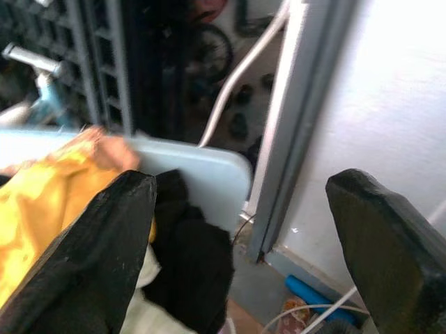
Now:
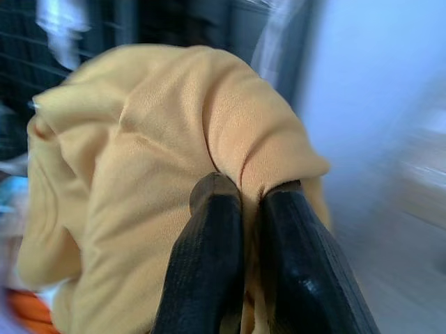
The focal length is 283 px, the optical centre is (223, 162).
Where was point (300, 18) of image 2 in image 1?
out of view
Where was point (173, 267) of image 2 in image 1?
on the gripper
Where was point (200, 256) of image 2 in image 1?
on the gripper
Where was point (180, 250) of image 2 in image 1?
on the gripper
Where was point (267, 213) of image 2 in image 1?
on the gripper
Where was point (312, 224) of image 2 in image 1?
on the gripper
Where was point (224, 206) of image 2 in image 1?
on the gripper
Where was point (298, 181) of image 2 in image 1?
on the gripper
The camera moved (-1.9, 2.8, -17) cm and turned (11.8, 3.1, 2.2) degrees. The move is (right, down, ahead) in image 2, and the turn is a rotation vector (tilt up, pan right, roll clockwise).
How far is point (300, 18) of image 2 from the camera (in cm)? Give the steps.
In image 1: out of view, so can't triangulate
Depth by eye ≈ 65.2 cm
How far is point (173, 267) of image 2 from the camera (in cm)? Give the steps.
In image 1: it moves with the camera, so can't triangulate
Depth by eye ≈ 6.2 cm
